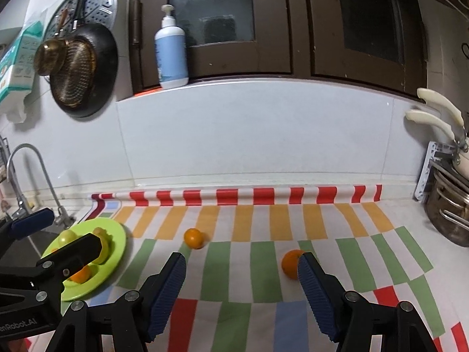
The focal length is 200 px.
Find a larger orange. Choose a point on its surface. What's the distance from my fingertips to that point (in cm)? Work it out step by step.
Where the fingertips would meet: pixel (243, 256), depth ≈ 12.9 cm
Larger orange: pixel (289, 262), depth ≈ 25.4 cm
Ahead = object depth - fingertip depth = 25.4 - 12.9 = 12.5 cm
Right of the fingertips ≈ 6.1 cm
Down from the fingertips ≈ 4.5 cm
Distance = sqrt(ahead^2 + right^2 + down^2) = sqrt(12.5^2 + 6.1^2 + 4.5^2) = 14.6 cm
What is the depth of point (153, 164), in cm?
41.0
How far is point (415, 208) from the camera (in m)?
0.367
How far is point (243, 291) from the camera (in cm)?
24.9
